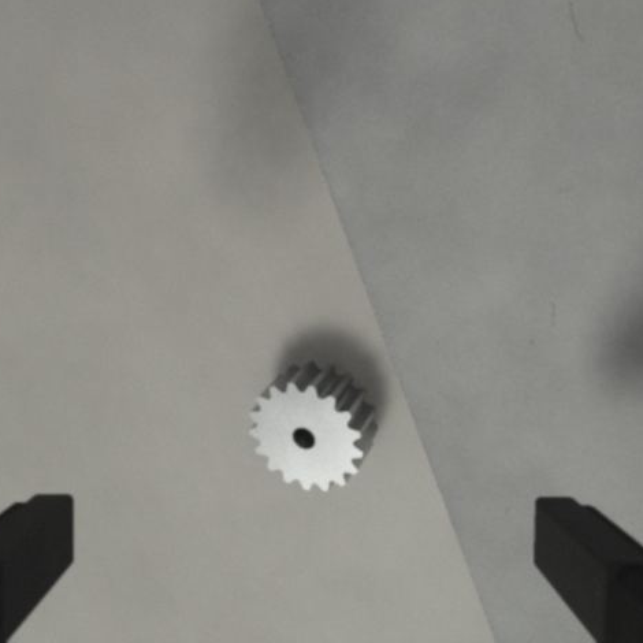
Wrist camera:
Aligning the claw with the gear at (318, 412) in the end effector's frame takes 3 mm right and 20 mm up.
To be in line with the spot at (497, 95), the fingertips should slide 43 mm right.
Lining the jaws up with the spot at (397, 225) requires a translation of 23 mm right and 70 mm up.
